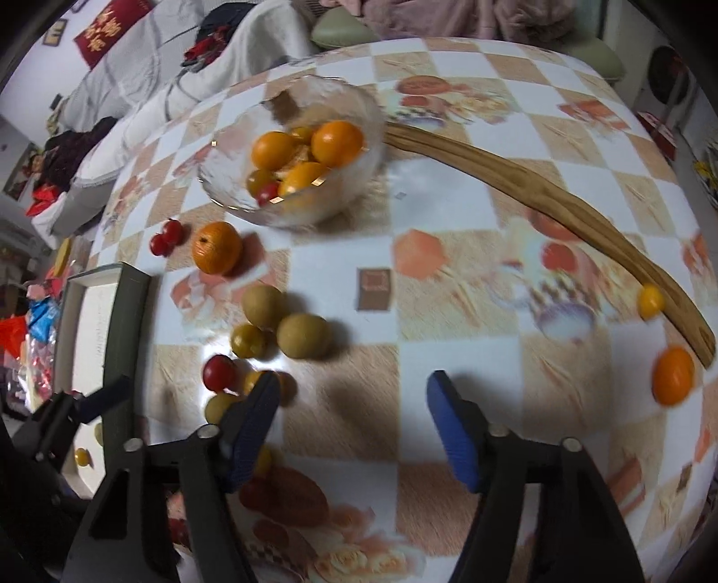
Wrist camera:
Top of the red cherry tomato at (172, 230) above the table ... 17 millimetres.
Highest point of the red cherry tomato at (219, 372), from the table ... 18 millimetres.
